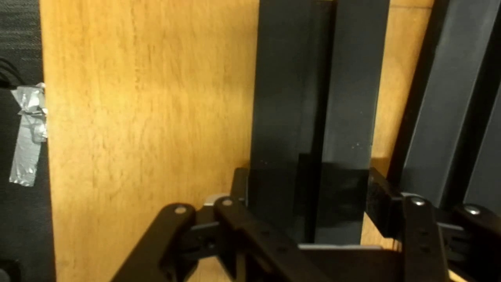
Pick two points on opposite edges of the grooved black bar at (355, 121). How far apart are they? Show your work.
Real size ≈ 2.6 cm
Edge pixels: (326, 118), (373, 123)
Size in the image = √((373 - 326)² + (123 - 118)²) = 47 px
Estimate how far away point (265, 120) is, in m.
0.15
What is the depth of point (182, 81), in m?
0.16
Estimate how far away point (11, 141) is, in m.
0.24
